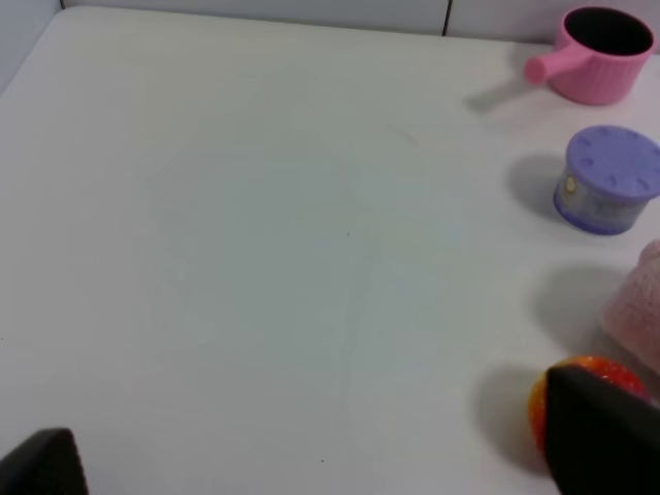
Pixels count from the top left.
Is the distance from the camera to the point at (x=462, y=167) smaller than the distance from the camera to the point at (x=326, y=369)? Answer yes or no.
no

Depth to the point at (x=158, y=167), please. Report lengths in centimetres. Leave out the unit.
54.0

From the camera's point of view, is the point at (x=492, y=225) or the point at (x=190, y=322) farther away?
point at (x=492, y=225)

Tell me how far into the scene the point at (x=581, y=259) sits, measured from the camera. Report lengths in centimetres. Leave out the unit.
50.3

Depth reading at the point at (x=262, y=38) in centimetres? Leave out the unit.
67.9

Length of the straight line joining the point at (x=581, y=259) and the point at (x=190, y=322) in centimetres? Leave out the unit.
30.7

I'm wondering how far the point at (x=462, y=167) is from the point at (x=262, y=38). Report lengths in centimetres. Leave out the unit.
27.0

